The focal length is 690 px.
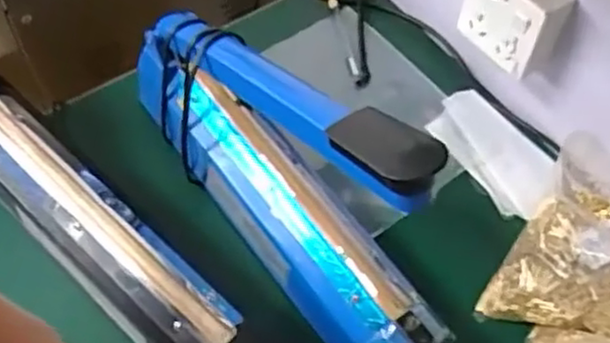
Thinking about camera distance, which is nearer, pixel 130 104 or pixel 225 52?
pixel 225 52

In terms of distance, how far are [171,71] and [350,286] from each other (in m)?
0.26

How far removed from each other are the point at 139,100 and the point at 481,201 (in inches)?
14.50

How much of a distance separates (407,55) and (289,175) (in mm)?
252

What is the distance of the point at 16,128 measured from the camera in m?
0.59

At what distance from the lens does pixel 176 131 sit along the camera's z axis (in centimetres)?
68.6

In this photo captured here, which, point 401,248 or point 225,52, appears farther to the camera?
point 401,248

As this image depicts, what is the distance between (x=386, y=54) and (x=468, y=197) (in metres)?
0.19

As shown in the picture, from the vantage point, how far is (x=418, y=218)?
2.207ft

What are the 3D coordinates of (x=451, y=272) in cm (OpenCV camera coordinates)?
(13.6, 9.3, 63.6)

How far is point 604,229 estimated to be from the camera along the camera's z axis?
22.96 inches

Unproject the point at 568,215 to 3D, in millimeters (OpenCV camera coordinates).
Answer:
(232, 39, 600)

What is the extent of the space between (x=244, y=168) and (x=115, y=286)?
5.88 inches

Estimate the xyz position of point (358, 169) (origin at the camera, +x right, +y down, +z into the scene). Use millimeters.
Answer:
(33, -1, 422)

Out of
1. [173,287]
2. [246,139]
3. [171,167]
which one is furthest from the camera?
[171,167]

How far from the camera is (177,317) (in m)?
0.52

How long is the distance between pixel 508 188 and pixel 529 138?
0.07 meters

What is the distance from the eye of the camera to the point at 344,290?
21.67 inches

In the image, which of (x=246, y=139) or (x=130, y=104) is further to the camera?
(x=130, y=104)

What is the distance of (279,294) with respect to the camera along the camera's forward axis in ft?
2.07

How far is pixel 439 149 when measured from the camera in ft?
1.30

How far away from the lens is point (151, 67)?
682 mm

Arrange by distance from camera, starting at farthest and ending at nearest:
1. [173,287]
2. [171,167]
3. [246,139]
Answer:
1. [171,167]
2. [246,139]
3. [173,287]
